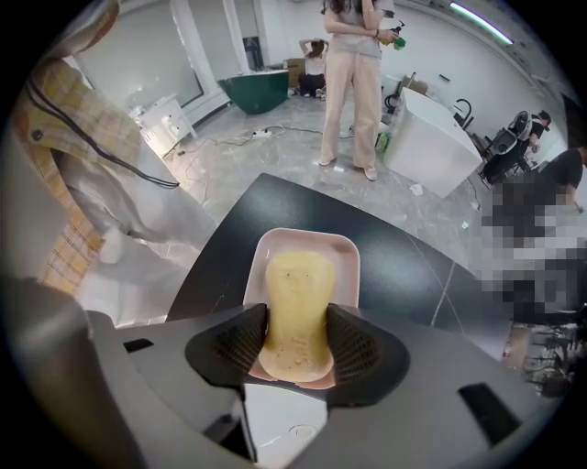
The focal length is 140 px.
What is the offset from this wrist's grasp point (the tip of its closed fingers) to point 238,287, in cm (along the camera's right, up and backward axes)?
(-5.5, -0.1, -3.1)

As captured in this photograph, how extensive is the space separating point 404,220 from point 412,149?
2.269 feet

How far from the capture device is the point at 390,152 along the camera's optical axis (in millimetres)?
1146

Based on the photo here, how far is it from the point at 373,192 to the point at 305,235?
1235 mm

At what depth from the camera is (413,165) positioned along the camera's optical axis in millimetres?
1048

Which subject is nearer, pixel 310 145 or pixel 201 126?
pixel 310 145

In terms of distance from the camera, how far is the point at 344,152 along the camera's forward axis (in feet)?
4.231

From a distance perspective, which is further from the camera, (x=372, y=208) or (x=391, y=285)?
(x=372, y=208)

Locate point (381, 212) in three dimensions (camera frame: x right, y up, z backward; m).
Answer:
(0.701, 0.205, -1.036)

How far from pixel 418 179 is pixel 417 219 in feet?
1.660

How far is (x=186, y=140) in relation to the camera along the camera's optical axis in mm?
1625

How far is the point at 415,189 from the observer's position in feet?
3.668

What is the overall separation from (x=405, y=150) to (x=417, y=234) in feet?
2.630

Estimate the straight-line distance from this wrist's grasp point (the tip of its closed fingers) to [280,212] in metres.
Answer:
0.103

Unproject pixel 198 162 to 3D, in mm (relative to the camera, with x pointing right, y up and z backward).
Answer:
(-1175, 899, -1361)

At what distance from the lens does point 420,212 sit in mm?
1026

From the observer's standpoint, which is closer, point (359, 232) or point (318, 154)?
point (359, 232)

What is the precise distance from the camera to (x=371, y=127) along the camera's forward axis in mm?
806

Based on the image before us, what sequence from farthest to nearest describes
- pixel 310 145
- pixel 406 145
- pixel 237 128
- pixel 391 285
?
pixel 237 128
pixel 310 145
pixel 406 145
pixel 391 285

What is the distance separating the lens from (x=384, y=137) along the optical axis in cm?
118.2

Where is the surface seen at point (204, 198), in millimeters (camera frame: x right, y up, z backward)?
(-873, 368, -1158)

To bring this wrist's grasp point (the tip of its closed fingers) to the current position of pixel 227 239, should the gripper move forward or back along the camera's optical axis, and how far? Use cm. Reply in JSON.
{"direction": "forward", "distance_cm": 5.1}

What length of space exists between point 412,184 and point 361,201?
0.696 metres

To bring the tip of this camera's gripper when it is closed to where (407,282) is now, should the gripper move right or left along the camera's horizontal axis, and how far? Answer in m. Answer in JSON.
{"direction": "right", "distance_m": 0.129}

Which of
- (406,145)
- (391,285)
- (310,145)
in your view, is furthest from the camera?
(310,145)

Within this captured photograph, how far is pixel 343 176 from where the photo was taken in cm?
117.1

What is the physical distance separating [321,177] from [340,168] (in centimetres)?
23.6
